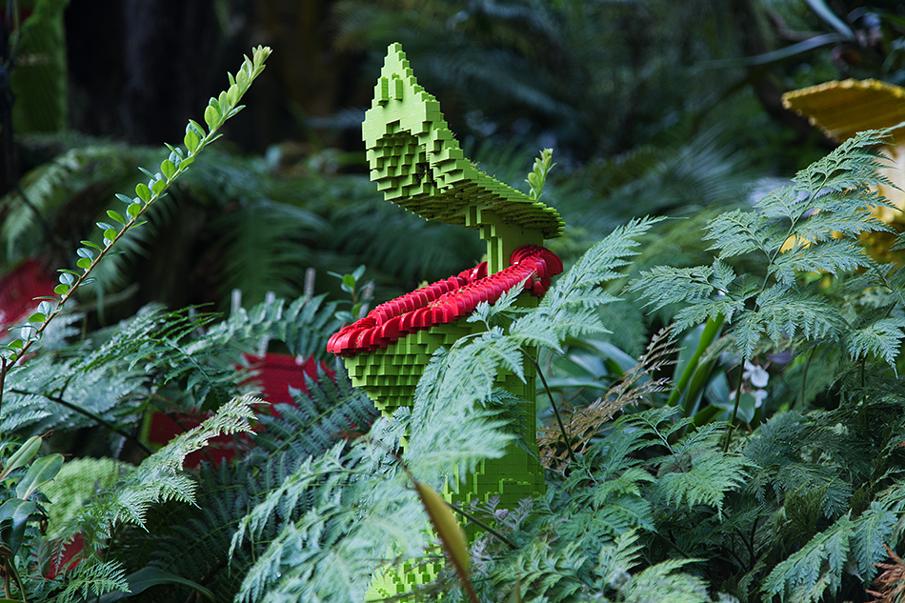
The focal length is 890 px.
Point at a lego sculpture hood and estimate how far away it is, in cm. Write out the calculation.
Location: (436, 161)
Edge pixels: (373, 102), (537, 241)
Size in pixels = sqrt((537 - 373)^2 + (241 - 102)^2) = 215 px
Physical size ≈ 23.7 cm
Depth = focal length * physical size / size in pixels = 890 * 23.7 / 215 = 98.1 cm
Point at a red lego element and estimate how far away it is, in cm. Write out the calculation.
Location: (447, 300)
Edge pixels: (327, 348), (557, 258)
Size in pixels = sqrt((557 - 327)^2 + (348 - 258)^2) = 247 px
Physical size ≈ 26.9 cm
Depth = focal length * physical size / size in pixels = 890 * 26.9 / 247 = 96.9 cm
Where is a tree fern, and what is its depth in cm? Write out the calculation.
Location: (770, 240)
Edge pixels: (678, 328), (884, 139)
Size in pixels = sqrt((884 - 678)^2 + (328 - 139)^2) = 280 px
Physical size ≈ 30.3 cm
Depth = focal length * physical size / size in pixels = 890 * 30.3 / 280 = 96.3 cm
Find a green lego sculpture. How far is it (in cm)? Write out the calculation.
Location: (446, 303)
Edge pixels: (396, 44), (472, 532)
Size in pixels = sqrt((472 - 396)^2 + (532 - 44)^2) = 494 px
Physical size ≈ 53.9 cm
Depth = focal length * physical size / size in pixels = 890 * 53.9 / 494 = 97.1 cm
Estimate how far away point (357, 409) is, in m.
1.192
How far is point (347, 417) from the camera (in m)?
1.202
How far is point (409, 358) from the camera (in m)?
0.967
